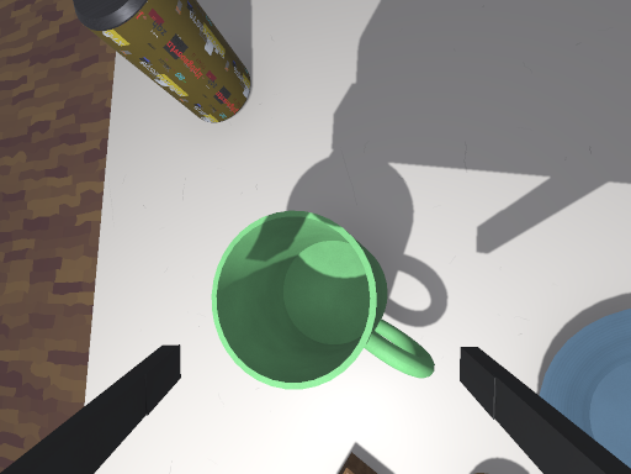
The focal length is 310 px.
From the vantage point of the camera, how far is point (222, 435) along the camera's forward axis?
253 millimetres

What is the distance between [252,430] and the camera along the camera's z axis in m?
0.247

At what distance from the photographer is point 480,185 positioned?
226 millimetres

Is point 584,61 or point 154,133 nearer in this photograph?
point 584,61

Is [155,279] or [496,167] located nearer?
[496,167]

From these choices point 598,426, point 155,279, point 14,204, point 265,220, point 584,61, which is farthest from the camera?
point 14,204

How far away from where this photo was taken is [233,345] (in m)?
0.160

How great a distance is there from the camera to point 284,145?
27.5 centimetres

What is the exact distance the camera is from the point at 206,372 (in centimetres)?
26.5

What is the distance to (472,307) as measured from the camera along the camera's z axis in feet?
0.709

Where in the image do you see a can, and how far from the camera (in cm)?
[173, 51], 21.1 cm

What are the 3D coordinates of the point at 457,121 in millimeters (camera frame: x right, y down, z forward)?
(109, -88, 237)

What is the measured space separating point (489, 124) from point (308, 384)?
0.220 meters

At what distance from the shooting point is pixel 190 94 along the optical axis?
0.250 m

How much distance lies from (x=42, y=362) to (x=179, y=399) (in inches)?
71.71

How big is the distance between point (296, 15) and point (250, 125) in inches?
4.45

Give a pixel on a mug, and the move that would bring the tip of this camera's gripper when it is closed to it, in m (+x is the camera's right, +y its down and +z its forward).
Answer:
(306, 304), offset (-0.009, 0.004, 0.124)

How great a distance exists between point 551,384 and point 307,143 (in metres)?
0.240

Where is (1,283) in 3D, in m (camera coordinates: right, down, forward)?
(-1.709, 0.252, 1.682)
